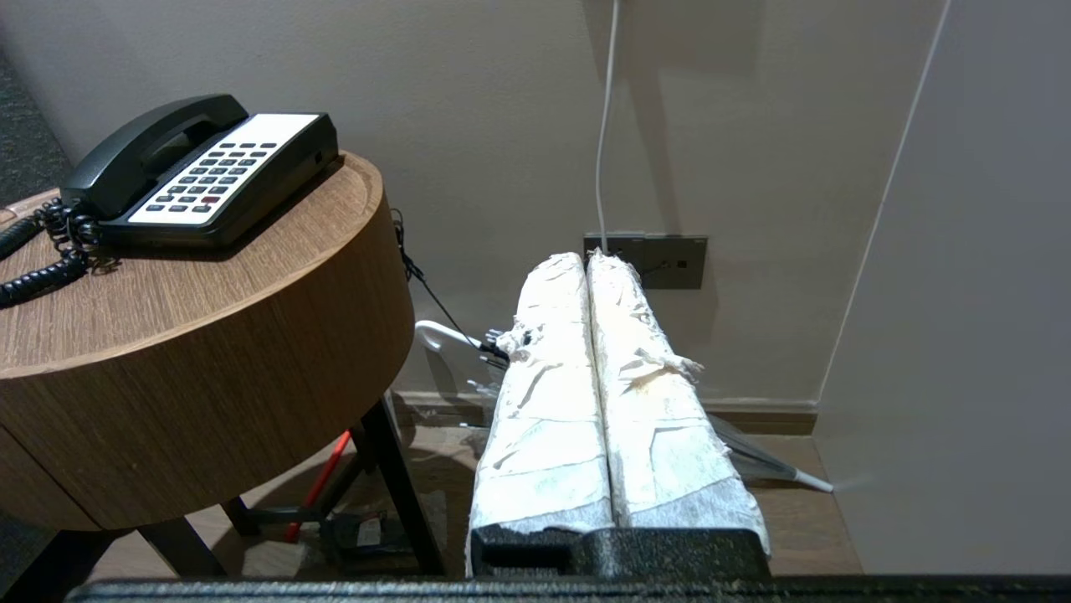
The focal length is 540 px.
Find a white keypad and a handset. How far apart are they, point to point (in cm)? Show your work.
White keypad: pixel (195, 193), depth ≈ 44.8 cm
Handset: pixel (117, 172), depth ≈ 43.8 cm
Gap in the image plane ≈ 6.1 cm
Depth gap = 44.8 - 43.8 = 1.0 cm
Total distance = sqrt(gap in the image plane^2 + depth gap^2) = sqrt(6.1^2 + 1.0^2) = 6.2 cm
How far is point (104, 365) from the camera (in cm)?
32.1
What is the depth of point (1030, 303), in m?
0.45
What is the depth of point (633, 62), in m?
0.63
